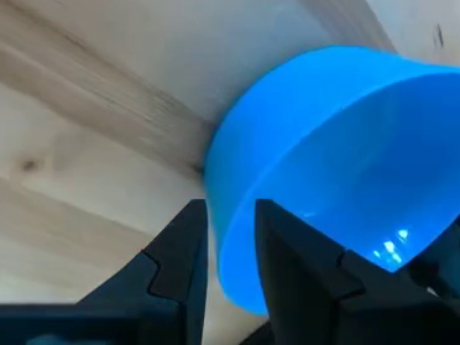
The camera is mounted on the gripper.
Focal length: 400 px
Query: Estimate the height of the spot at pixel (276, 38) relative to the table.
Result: 0.0cm
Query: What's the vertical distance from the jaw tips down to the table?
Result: 5.3cm
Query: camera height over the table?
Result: 12.0cm
